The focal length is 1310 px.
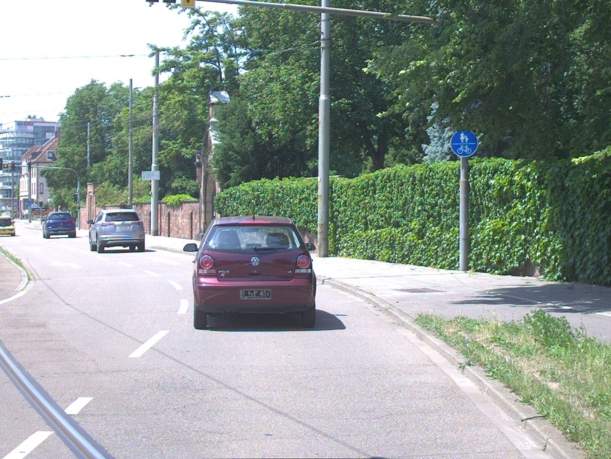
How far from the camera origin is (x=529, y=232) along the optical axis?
26.2 m

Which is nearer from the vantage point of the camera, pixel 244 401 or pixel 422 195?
pixel 244 401

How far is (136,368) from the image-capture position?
13280 millimetres

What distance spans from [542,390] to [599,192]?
12803mm

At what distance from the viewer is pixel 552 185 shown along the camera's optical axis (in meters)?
25.1

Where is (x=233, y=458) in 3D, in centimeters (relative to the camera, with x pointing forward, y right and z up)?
(855, -47, -148)

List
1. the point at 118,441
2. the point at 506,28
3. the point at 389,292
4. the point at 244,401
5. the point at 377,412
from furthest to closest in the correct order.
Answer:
the point at 389,292 > the point at 506,28 > the point at 244,401 > the point at 377,412 > the point at 118,441

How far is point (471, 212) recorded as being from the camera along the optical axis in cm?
2904

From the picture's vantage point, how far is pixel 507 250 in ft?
88.2

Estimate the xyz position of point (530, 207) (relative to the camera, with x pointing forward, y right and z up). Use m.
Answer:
(25.85, 4.43, 0.44)

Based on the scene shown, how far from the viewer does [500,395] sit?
10882 millimetres

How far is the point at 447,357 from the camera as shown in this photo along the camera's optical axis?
14.2m

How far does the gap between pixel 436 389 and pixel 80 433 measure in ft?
11.6

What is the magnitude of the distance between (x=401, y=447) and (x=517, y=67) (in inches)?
446

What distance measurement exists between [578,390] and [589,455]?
2723 mm

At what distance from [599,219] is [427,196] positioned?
29.8 ft

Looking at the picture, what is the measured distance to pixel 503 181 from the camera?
1068 inches

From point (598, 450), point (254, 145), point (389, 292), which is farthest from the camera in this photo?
point (254, 145)

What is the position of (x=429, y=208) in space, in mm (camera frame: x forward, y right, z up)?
(31407, 2974, 509)

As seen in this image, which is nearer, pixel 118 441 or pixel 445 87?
pixel 118 441

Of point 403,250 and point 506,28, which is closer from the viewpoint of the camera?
point 506,28

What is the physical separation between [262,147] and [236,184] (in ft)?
6.11

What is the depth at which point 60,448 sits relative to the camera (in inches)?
346
